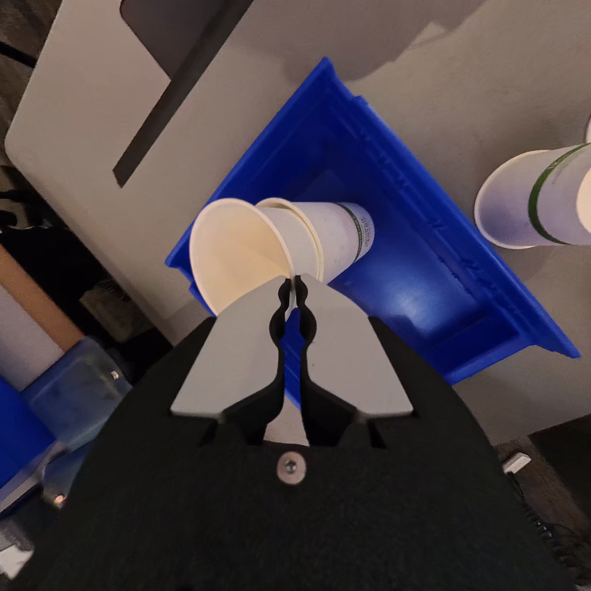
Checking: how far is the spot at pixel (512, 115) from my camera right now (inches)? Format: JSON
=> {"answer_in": 9.0}
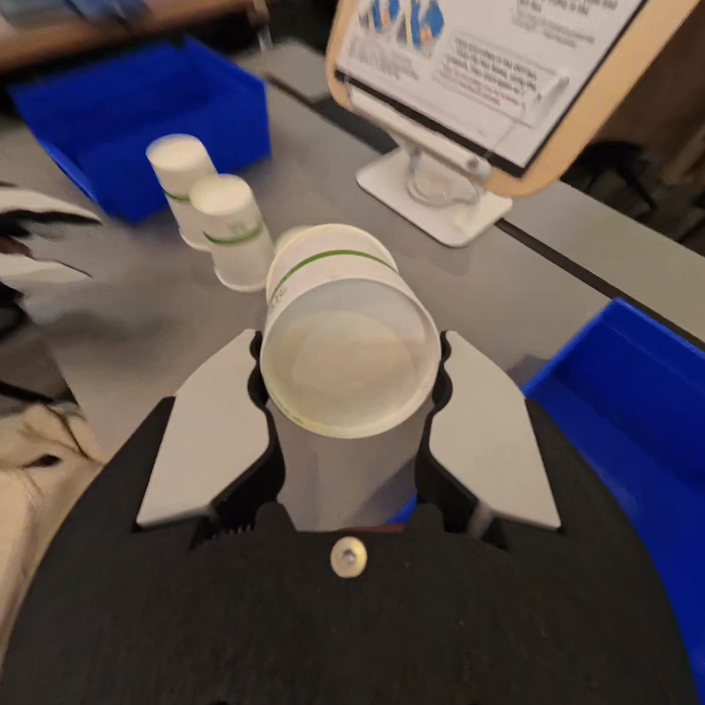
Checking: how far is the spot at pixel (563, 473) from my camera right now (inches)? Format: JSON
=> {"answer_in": 2.6}
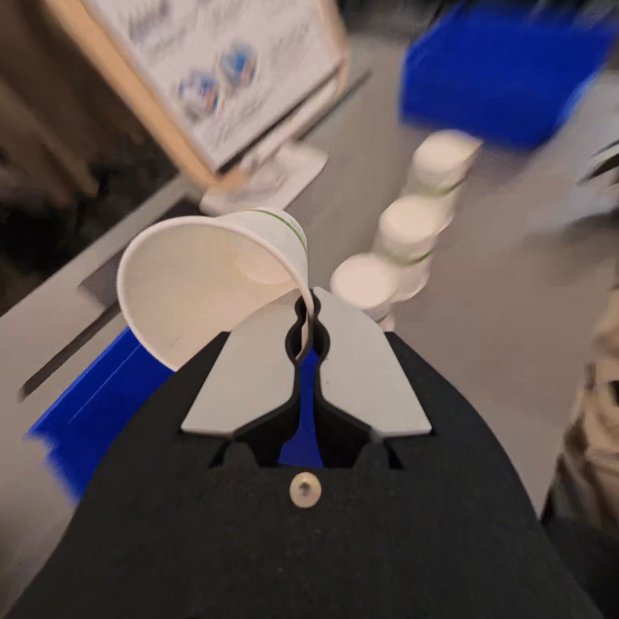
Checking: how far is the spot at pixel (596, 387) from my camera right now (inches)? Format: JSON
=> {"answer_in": 14.4}
